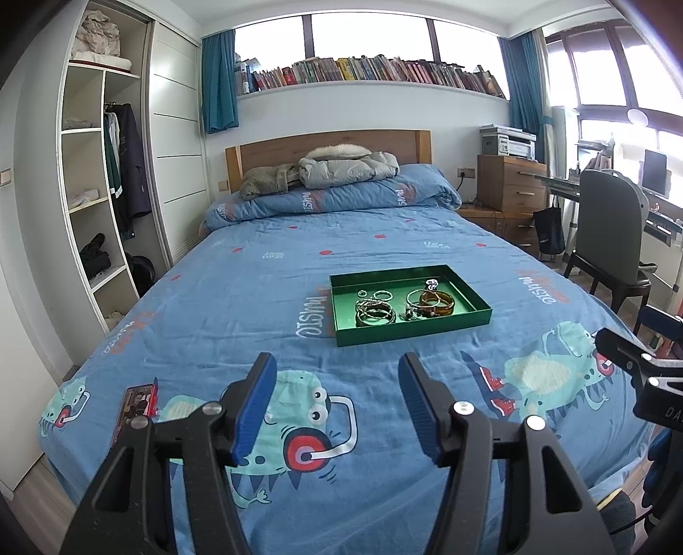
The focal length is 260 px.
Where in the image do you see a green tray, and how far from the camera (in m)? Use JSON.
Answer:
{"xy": [385, 338], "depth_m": 0.437}

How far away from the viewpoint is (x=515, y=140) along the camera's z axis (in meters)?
1.448

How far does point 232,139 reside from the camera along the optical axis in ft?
5.573

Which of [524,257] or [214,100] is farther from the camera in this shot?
[214,100]

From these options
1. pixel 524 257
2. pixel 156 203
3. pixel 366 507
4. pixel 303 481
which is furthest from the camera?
pixel 156 203

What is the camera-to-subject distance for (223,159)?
1770mm

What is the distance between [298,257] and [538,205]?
196.1 cm

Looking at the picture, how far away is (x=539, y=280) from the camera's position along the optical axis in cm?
57.6

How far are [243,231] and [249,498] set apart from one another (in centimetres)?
123.3

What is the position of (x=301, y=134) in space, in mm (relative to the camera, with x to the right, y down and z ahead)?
(-273, -1148, 1713)

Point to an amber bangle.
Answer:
(436, 302)

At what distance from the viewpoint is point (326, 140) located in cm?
169.9

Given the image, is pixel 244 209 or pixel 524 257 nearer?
pixel 524 257

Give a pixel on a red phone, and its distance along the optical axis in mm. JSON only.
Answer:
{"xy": [135, 404], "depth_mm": 325}

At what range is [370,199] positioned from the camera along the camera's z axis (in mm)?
1434

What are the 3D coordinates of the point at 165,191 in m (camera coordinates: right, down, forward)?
(-1.062, -0.589, 1.280)

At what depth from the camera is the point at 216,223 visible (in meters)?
1.402

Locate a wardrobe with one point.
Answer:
[102,170]

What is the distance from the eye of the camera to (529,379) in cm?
30.9

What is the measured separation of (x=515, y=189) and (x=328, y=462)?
206.2cm

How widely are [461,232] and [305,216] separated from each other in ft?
2.711
